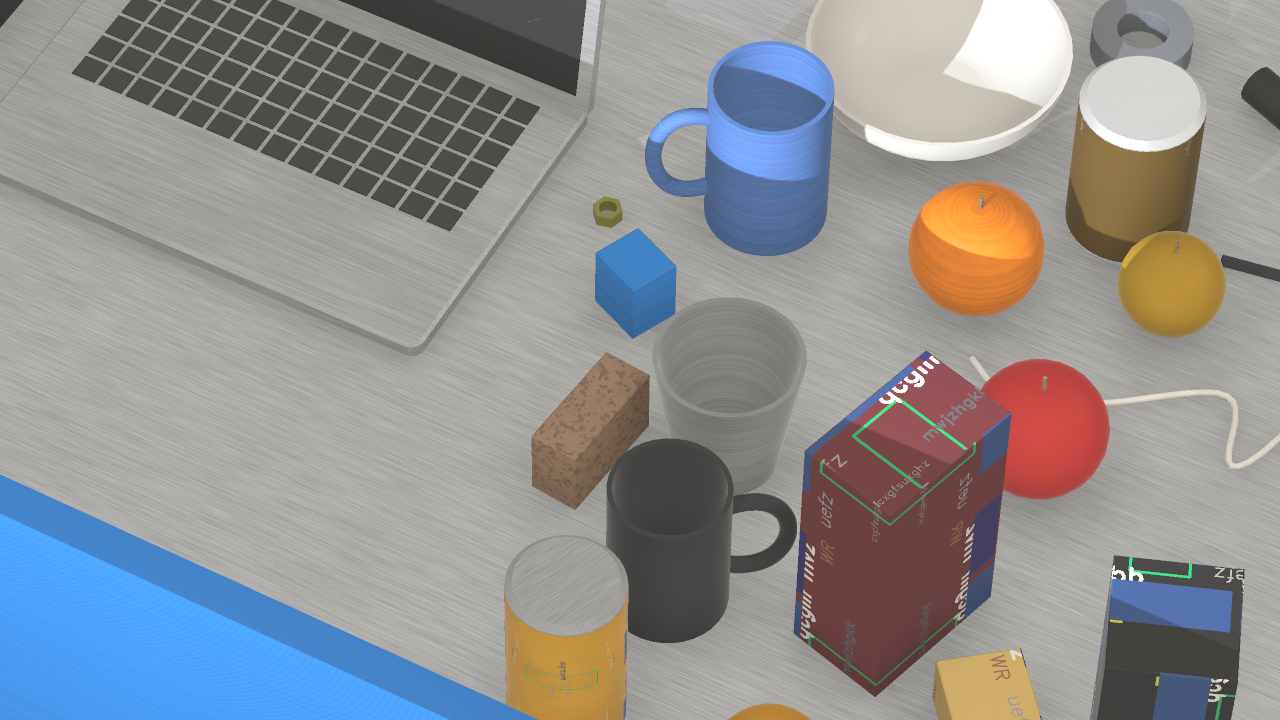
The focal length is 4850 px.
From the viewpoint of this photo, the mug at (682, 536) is 8.6 ft away.
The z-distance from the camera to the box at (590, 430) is 9.0 ft.
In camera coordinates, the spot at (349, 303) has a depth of 9.3 ft.
